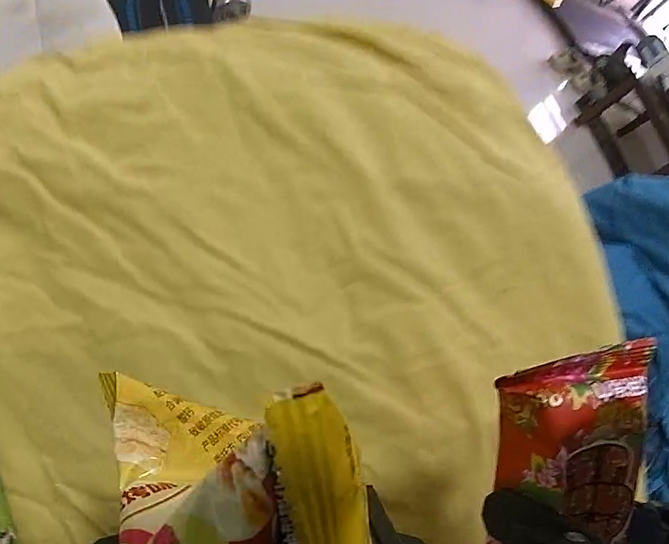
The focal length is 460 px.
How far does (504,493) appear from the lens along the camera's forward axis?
153mm

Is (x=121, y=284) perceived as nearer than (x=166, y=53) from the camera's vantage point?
Yes

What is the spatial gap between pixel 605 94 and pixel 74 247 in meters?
2.025

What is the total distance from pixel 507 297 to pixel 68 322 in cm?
27.3

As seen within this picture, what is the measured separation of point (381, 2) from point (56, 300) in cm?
174.7

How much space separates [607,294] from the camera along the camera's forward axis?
1.121 feet

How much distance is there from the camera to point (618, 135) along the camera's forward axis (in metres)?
1.853

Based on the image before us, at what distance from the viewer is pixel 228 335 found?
9.40 inches

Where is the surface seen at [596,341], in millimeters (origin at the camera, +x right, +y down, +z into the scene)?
(208, 42, 319)

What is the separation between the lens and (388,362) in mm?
261

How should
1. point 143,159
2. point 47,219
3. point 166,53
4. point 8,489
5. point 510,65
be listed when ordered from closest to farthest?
1. point 8,489
2. point 47,219
3. point 143,159
4. point 166,53
5. point 510,65

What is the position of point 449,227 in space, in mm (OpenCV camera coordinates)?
(78, -32, 304)

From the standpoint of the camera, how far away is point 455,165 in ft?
1.059

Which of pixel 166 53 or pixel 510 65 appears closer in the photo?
pixel 166 53

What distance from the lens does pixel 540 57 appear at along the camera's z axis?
182.2 cm

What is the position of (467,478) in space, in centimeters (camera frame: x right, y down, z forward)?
(8.5, 11.9, 25.2)

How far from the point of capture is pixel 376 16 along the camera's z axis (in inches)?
59.43

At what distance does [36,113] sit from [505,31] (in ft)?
6.871

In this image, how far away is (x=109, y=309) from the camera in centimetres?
22.2

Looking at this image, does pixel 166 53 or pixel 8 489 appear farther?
pixel 166 53

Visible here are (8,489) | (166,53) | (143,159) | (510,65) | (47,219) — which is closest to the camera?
(8,489)

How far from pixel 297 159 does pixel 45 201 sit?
0.506 feet

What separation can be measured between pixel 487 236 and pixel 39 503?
321 millimetres
